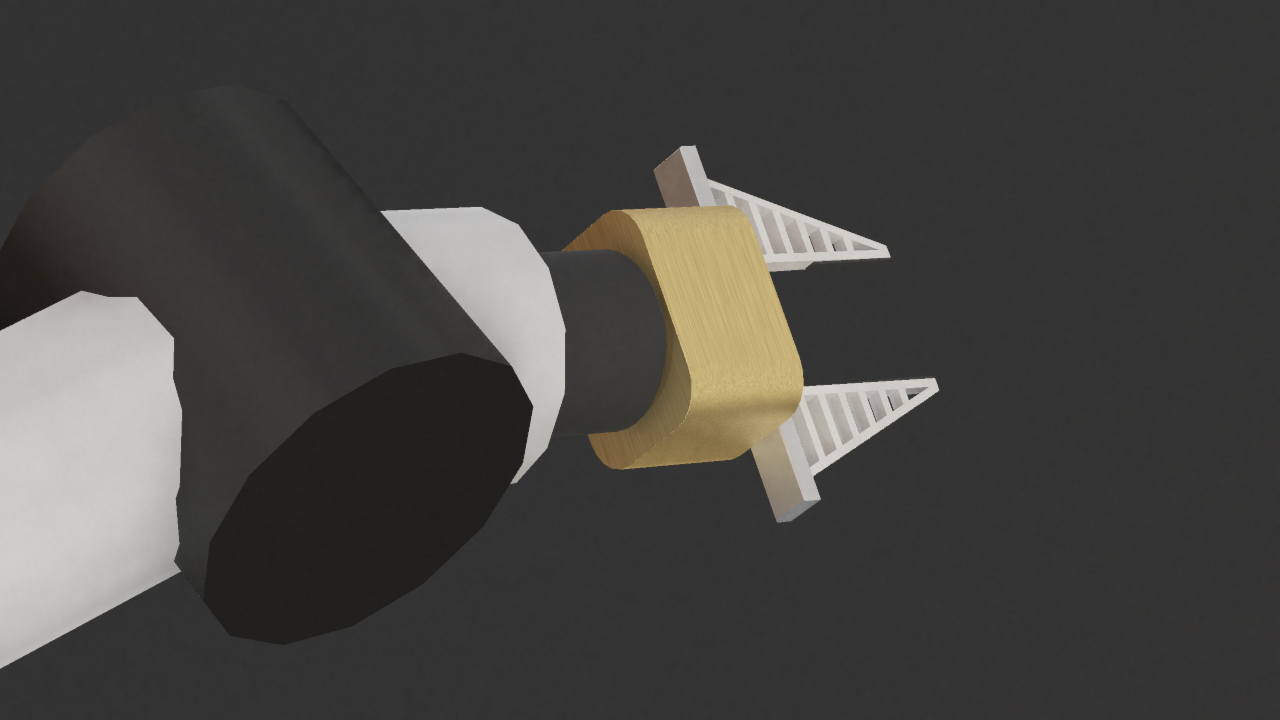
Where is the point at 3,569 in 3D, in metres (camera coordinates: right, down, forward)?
(-0.152, 0.050, 1.067)

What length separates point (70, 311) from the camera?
110.3cm

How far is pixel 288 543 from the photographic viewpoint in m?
1.104

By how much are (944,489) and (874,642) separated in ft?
0.324

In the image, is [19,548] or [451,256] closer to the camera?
[19,548]

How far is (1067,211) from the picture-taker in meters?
2.376

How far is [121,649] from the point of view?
223.3cm

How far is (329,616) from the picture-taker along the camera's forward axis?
1139mm

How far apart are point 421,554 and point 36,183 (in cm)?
130.3

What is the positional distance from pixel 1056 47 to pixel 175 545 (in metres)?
1.404

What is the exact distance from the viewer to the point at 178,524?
1.095 meters

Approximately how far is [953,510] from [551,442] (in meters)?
0.209

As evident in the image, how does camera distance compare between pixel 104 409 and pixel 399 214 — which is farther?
pixel 399 214

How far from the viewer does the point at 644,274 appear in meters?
1.195

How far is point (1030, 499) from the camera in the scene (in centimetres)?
226.8

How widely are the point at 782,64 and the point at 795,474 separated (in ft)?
4.072

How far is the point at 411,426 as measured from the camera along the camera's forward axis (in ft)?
3.611

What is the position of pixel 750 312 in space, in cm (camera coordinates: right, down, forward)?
(3.0, -1.3, 121.0)

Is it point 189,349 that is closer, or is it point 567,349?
point 189,349

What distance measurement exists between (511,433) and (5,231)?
4.269 feet

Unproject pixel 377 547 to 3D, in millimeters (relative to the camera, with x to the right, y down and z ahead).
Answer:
(-66, 47, 1130)
